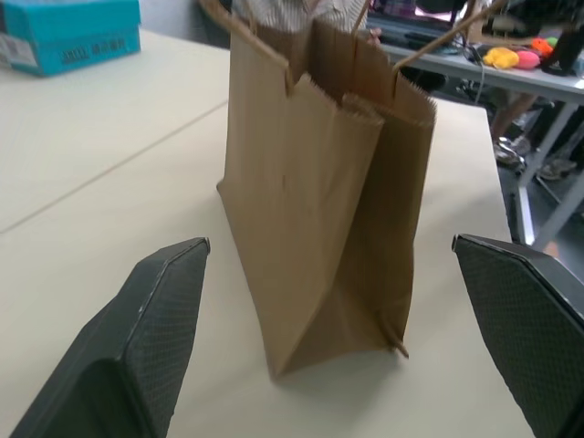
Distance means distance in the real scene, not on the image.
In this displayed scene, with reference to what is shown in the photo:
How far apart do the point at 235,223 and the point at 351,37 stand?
0.554ft

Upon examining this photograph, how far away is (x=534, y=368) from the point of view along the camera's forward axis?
68mm

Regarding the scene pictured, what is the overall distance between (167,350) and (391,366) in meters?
0.203

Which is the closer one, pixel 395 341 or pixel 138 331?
pixel 138 331

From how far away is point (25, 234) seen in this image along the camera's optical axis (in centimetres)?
29.9

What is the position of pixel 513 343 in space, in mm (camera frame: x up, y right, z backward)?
(-26, 46, -75)

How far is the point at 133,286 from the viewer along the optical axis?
0.225 feet

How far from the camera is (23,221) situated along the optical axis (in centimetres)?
31.3

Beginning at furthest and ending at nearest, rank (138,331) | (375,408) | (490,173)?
(490,173) > (375,408) > (138,331)

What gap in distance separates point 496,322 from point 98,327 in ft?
0.269

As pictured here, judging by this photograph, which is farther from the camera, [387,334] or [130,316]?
[387,334]

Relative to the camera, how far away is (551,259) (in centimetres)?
7.3

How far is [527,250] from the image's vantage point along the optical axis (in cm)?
7.9

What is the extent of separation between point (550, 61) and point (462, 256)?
130.4 centimetres

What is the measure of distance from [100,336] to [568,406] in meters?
0.079

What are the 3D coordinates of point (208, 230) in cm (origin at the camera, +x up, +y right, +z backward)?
(-0.9, -7.6, -33.0)

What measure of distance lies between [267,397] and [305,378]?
1.04 inches

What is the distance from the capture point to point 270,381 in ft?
0.720

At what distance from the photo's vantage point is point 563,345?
61 millimetres

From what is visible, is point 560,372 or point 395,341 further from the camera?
point 395,341

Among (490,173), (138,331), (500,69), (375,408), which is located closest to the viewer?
(138,331)

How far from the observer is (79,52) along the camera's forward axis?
608 mm

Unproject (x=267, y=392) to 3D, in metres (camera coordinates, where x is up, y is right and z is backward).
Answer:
(-0.103, -0.014, -0.214)
